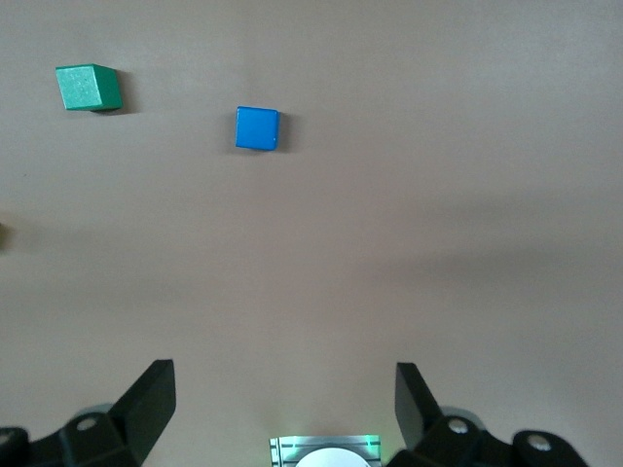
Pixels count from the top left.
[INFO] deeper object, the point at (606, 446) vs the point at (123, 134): The point at (606, 446).
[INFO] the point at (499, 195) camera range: 52.7 centimetres.
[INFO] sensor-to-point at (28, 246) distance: 55.8 centimetres.
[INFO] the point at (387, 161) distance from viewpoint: 51.7 centimetres.
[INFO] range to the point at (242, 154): 51.7 centimetres.
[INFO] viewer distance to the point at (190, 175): 52.6 centimetres.
